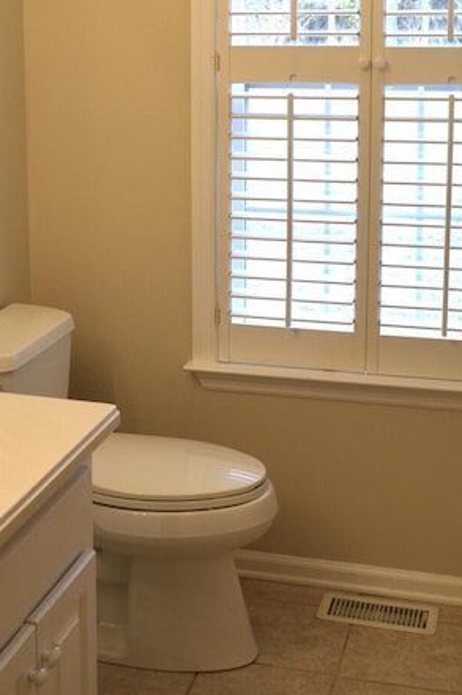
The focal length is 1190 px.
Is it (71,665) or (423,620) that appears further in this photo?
(423,620)

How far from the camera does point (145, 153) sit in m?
3.02

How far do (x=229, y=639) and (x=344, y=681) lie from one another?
270 mm

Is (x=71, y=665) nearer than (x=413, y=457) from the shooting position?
Yes

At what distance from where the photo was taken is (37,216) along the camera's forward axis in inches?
123

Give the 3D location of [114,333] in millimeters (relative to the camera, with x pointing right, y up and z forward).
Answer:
(-310, 38, 3178)

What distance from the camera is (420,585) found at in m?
3.16

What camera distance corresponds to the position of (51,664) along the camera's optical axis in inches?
80.2

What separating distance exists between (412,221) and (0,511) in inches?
58.3

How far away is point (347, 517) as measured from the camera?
317 cm

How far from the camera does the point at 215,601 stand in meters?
2.82

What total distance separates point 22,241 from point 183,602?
3.29ft

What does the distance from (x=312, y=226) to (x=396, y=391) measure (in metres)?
0.46

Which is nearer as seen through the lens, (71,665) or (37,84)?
(71,665)

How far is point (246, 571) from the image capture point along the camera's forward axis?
3.25 m

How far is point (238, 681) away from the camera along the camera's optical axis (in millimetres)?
2805

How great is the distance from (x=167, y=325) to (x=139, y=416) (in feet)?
0.89

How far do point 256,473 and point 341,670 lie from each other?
488 mm

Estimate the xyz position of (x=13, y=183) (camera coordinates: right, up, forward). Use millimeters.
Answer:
(-559, 419, 3013)

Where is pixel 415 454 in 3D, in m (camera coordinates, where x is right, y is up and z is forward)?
(0.46, -0.26, 3.08)

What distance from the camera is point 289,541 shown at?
3225mm
